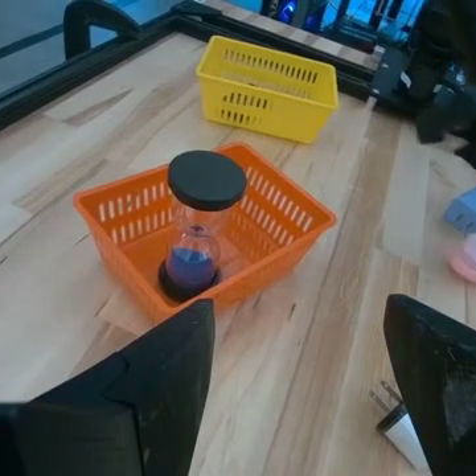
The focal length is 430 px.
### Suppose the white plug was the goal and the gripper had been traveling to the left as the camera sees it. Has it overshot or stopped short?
overshot

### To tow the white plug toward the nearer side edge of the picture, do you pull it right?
yes

